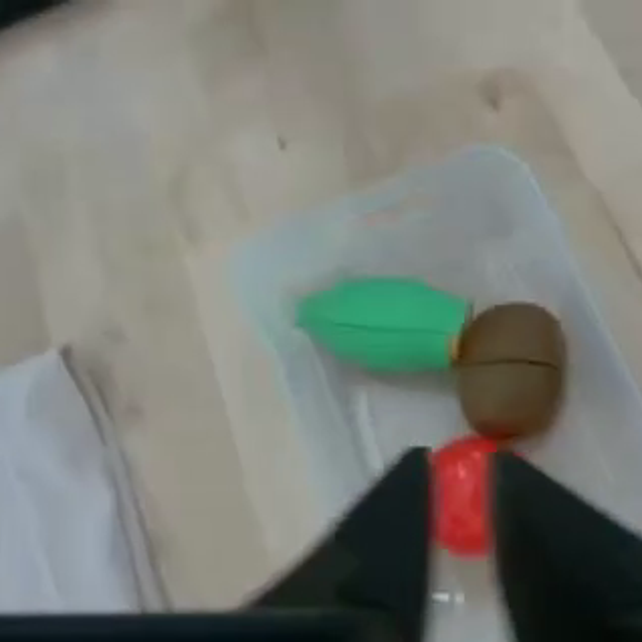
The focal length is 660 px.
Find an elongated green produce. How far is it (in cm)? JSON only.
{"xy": [388, 322], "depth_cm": 30.4}
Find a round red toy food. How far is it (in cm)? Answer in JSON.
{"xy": [465, 457], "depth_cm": 29.9}
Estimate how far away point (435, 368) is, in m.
0.312
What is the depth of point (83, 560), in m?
0.334
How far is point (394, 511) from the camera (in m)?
0.081
